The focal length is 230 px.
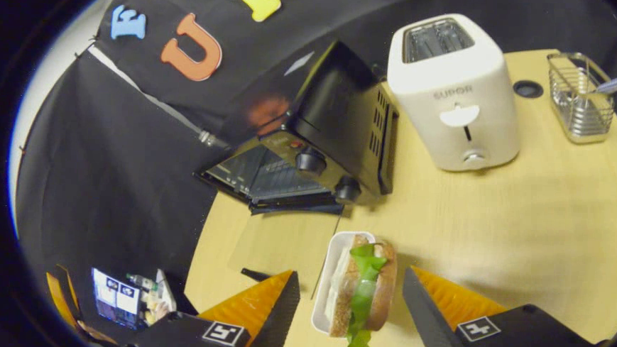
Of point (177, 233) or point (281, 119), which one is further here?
point (177, 233)

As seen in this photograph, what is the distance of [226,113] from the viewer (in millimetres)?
879

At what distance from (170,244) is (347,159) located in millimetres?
1339

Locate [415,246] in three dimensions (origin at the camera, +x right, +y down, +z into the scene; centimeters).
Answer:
(14.2, 11.3, 26.9)

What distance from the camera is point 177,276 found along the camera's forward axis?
116.8cm

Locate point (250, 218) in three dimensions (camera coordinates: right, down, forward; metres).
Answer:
(-0.168, 0.144, 0.622)

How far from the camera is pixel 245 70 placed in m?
0.696

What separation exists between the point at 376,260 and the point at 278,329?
8.8cm

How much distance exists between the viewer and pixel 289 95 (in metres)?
0.249

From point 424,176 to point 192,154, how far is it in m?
1.154

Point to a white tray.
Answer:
(325, 278)

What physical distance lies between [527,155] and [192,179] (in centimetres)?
142.0

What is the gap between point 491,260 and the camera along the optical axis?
0.187 metres

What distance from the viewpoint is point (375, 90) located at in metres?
0.352

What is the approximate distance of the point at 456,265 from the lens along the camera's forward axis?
214 mm

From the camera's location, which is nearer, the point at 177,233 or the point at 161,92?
the point at 161,92

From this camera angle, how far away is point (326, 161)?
249 millimetres

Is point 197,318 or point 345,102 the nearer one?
point 197,318
